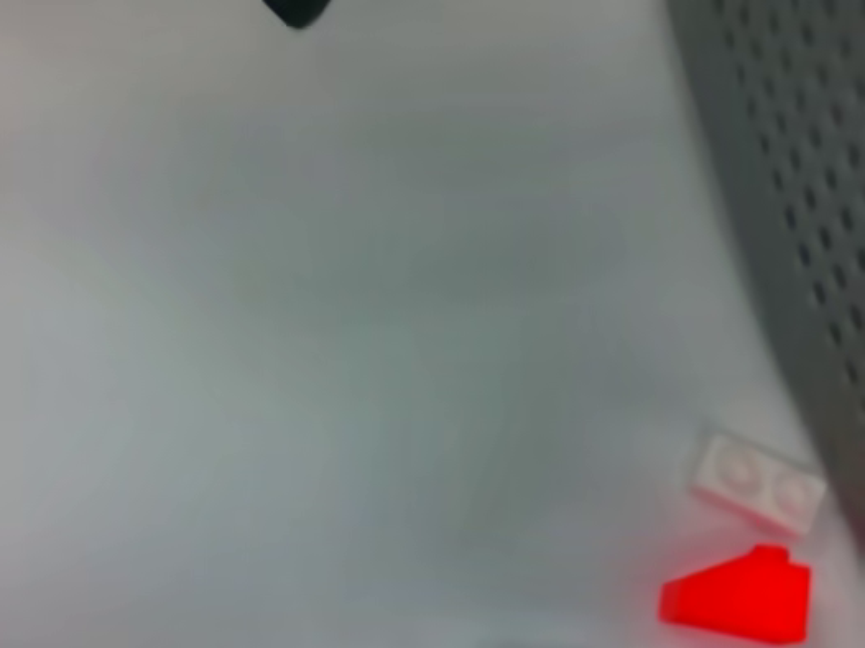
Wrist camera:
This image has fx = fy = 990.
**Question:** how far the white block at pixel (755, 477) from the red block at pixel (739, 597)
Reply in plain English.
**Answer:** About 3.7 centimeters.

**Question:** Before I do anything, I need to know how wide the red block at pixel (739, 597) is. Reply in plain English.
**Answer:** roughly 2.0 centimeters

